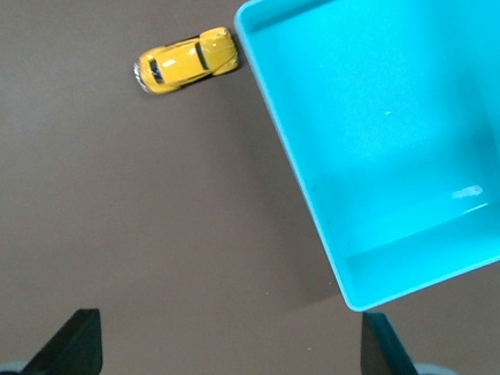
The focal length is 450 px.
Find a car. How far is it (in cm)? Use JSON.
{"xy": [186, 60], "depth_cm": 47.7}
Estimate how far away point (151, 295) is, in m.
0.552
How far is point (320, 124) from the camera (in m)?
0.509
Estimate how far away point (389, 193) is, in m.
0.524
